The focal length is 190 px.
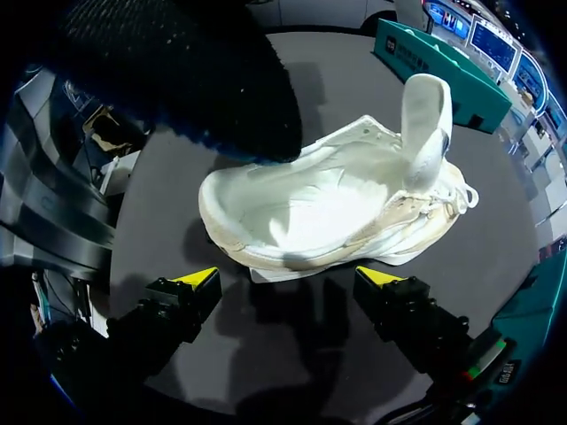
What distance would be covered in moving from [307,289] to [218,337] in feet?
0.377

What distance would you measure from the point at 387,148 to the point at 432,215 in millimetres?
80

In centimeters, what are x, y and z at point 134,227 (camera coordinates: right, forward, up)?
(-23.9, 22.1, -3.7)

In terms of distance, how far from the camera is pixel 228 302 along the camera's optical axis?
175 millimetres

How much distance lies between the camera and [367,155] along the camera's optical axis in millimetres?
131

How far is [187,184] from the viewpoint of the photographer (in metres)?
0.242

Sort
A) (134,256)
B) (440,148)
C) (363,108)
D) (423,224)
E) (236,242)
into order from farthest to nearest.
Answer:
(363,108) → (134,256) → (423,224) → (236,242) → (440,148)

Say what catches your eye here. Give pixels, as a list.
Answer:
- white sneaker (328, 208)

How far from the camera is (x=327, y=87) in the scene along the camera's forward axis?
1.046 feet

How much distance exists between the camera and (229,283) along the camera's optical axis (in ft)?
0.602

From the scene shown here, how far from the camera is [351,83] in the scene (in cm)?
32.4

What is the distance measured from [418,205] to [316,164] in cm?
8.1

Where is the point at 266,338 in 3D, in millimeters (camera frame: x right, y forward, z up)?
(-22, 156, -139)

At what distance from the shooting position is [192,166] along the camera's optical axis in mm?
256

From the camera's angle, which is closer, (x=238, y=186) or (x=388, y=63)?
(x=238, y=186)

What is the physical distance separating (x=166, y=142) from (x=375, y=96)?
41.7 cm

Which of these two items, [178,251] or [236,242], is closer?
[236,242]

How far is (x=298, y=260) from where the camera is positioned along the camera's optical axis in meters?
0.110
